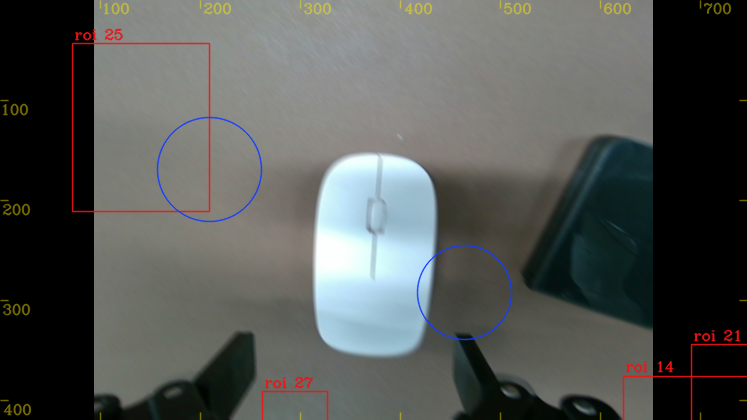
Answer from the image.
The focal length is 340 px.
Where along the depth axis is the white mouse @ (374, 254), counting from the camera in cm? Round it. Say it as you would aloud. seventeen centimetres
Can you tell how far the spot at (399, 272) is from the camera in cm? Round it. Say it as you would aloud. seventeen centimetres
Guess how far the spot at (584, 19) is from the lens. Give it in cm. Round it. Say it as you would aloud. fifteen centimetres
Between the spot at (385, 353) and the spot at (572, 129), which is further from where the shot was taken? the spot at (385, 353)
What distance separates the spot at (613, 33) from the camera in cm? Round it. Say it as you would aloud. fifteen centimetres
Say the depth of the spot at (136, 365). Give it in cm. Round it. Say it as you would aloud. twenty-two centimetres
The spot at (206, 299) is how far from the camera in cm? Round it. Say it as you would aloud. twenty centimetres
